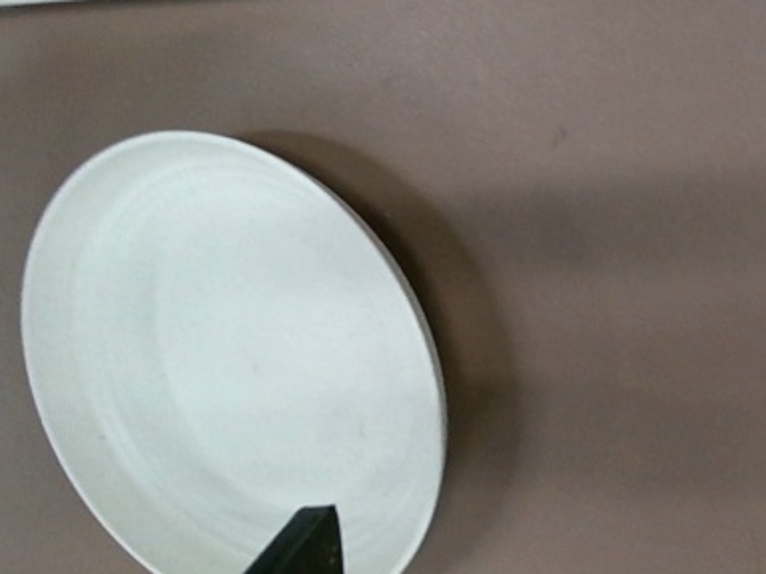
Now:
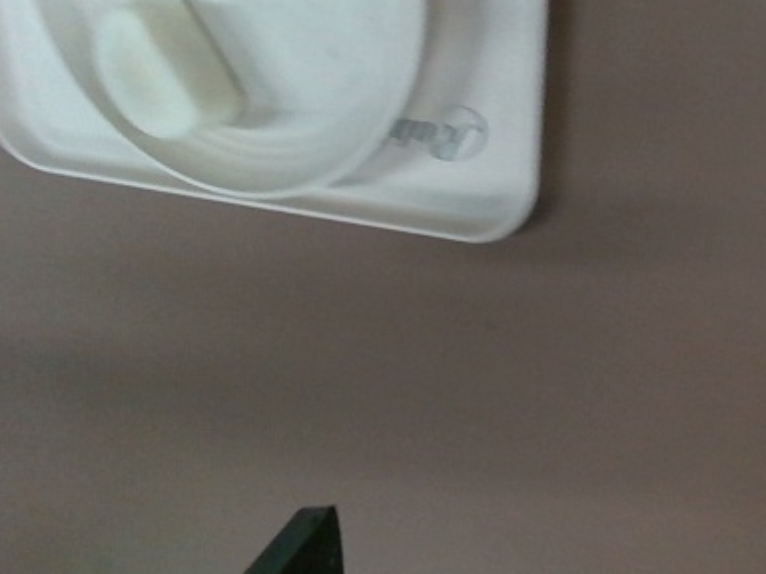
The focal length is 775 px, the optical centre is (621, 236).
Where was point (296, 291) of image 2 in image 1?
[283, 134]
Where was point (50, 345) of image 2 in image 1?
out of view
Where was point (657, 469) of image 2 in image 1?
out of view
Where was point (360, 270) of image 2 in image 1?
[366, 76]
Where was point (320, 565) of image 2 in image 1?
on the gripper
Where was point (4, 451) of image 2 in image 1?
out of view
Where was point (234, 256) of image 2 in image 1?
[202, 95]
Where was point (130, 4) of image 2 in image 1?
out of view
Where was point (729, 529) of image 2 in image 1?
out of view
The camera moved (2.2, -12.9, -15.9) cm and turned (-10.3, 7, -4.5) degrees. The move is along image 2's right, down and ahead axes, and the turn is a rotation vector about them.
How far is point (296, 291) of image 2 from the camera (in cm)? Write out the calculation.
Same point in image 1: (283, 134)
Lens distortion: small
Corrected for the turn = (283, 134) rotated by (10.3, -7, 4.5) degrees = (160, -59)
Shift in y = -59 - 291 = -350 px
Pixels from centre = -59 - 236 = -295 px
Depth = (focal length * move down - pixels from centre * move ahead) / shift = (775 * (-12.9) - (-295) * (-15.9)) / (-350) = (-9997.5 - 4690.5) / (-350) = -14688 / (-350) = 42.0 cm
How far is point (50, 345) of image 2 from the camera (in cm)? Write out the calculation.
Same point in image 1: out of view, so can't triangulate
Estimated depth: about 47.0 cm
